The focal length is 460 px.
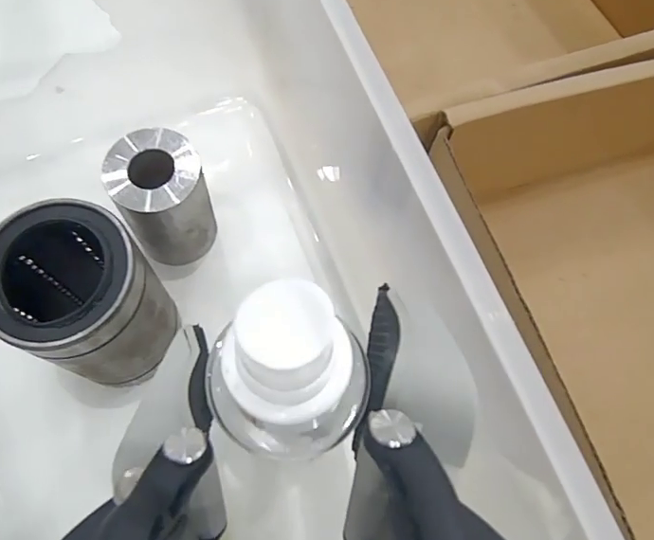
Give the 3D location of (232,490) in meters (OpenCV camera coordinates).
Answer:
(-0.040, 0.091, 0.177)

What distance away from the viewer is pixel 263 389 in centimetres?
9.1

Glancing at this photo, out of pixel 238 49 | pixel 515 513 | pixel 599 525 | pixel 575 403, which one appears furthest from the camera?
pixel 238 49

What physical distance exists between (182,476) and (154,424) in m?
0.019

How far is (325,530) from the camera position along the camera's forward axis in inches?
6.83

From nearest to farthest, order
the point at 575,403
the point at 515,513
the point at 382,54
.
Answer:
the point at 515,513 < the point at 575,403 < the point at 382,54

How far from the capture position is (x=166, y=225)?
0.180m

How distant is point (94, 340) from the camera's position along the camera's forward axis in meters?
0.134

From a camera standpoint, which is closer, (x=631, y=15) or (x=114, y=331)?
(x=114, y=331)

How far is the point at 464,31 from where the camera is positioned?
0.926 ft

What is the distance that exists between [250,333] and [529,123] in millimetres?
157

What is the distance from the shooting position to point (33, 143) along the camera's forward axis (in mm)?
229

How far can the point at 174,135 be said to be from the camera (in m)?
0.182

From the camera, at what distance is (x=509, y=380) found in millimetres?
105

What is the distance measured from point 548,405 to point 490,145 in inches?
4.85

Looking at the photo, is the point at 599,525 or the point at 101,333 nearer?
the point at 599,525

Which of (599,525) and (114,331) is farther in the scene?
(114,331)

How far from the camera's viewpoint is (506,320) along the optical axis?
110 mm

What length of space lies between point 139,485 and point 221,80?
0.712ft

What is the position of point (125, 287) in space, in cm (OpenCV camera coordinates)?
(-6.2, 0.5, 13.5)

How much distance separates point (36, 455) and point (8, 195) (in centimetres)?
13.0

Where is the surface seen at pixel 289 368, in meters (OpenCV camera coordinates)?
(-0.008, 0.019, 0.085)

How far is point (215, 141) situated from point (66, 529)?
7.61 inches
